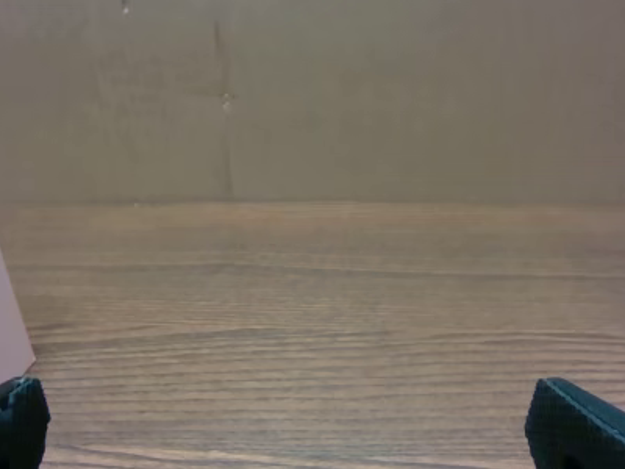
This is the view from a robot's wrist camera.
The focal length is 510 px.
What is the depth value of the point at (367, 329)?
414 millimeters

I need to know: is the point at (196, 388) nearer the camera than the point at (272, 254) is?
Yes

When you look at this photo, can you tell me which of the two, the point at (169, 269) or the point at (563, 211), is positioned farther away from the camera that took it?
The point at (563, 211)

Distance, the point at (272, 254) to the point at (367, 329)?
147 millimeters

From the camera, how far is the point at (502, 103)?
582 millimeters

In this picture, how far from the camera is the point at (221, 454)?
306 millimeters

